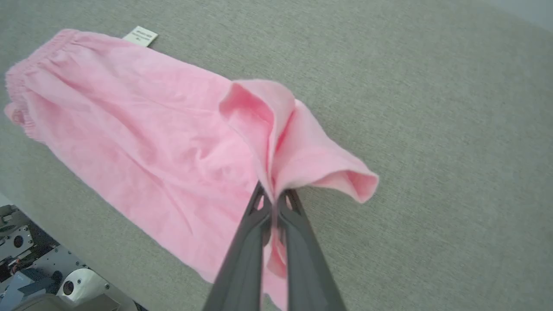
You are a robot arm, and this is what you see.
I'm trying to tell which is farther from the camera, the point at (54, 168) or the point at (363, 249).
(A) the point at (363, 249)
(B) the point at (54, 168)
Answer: B
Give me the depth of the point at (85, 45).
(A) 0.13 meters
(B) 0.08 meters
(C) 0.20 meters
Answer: C
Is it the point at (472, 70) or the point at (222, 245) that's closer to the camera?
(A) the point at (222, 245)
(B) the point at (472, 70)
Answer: A
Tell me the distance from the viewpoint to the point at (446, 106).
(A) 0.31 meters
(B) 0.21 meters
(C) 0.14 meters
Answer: B
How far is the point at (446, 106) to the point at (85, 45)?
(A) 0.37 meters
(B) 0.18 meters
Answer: A
